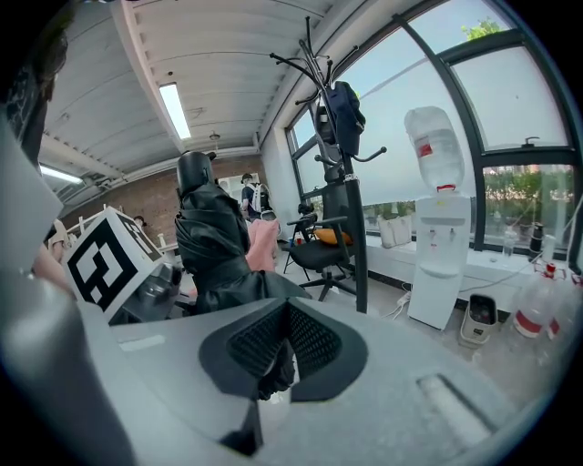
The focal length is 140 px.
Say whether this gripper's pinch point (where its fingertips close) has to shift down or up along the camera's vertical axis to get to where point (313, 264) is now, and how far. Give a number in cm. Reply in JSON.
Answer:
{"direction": "down", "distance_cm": 19.0}

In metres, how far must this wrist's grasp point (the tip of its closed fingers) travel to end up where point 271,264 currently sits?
0.890

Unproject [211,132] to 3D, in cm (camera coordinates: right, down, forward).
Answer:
(-164.8, -207.6, 231.7)

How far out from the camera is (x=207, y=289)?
0.355ft

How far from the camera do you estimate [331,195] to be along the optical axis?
1338 millimetres

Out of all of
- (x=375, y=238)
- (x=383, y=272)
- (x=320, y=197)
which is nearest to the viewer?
(x=383, y=272)

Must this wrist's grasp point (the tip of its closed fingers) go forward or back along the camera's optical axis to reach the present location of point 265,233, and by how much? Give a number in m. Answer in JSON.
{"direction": "forward", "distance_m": 0.715}

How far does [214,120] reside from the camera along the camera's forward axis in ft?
6.589

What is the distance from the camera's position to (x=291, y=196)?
2.715 meters

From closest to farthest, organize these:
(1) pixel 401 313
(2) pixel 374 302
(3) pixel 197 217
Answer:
(3) pixel 197 217 → (1) pixel 401 313 → (2) pixel 374 302

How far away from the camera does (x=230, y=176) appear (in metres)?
3.060

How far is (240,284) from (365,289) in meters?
0.570

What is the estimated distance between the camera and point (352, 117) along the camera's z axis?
33.9 cm

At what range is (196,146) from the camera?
256.2cm

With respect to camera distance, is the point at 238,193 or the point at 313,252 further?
the point at 238,193

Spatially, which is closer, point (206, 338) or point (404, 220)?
point (206, 338)

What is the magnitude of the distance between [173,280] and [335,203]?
1.327m

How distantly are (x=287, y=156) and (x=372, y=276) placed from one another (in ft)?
8.488

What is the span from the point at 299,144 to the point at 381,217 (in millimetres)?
2059

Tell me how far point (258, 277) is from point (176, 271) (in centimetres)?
8.9

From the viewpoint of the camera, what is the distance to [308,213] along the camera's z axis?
8.309ft

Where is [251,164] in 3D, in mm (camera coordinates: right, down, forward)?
(-967, -1693, 3261)

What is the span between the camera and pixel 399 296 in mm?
922

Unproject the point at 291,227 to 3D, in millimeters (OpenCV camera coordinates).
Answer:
(31, -48, 3029)

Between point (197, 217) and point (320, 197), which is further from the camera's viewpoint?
point (320, 197)

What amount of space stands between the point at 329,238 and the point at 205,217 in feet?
3.881

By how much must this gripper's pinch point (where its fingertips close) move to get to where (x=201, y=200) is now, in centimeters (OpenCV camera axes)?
(-7.3, -8.0, 0.5)
